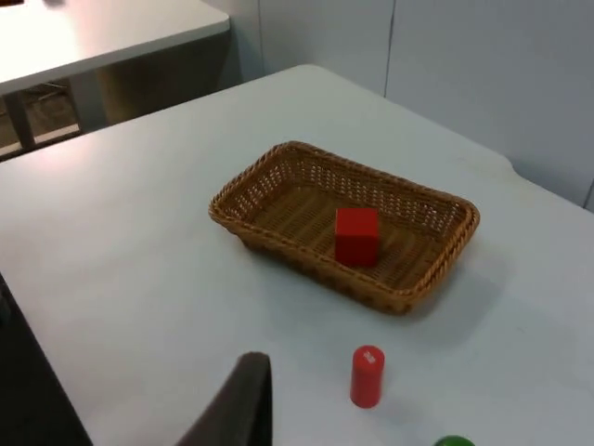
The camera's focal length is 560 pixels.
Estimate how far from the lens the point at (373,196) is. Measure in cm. 74.8 cm
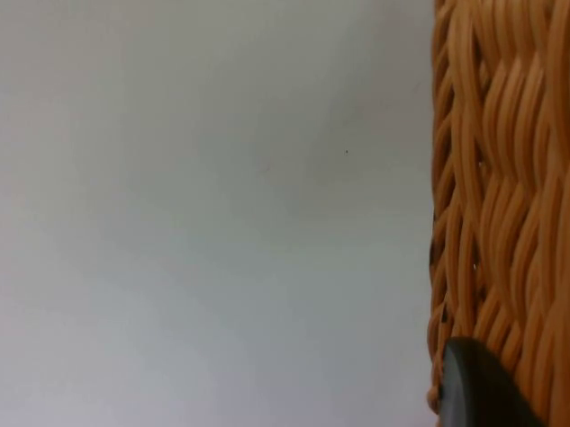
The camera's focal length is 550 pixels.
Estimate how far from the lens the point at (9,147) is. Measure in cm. 22.0 cm
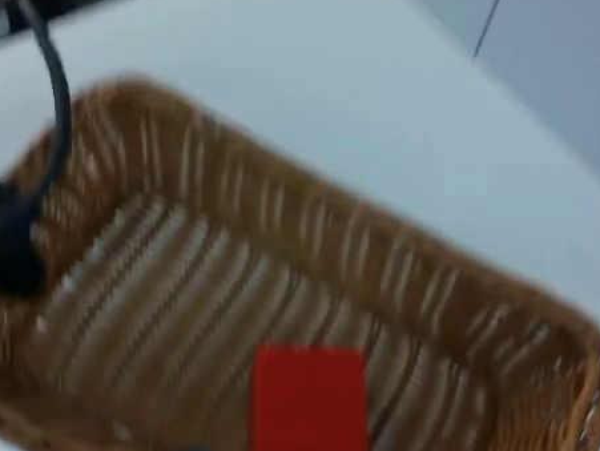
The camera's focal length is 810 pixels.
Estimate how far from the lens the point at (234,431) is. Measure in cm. 50.3 cm
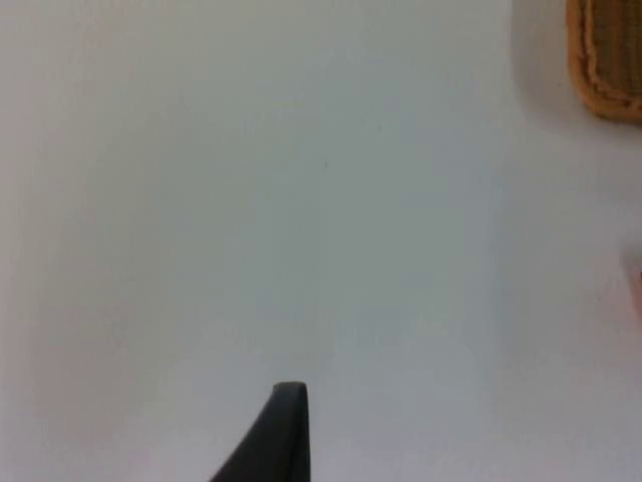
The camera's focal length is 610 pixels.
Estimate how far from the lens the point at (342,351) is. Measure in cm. 39.5 cm
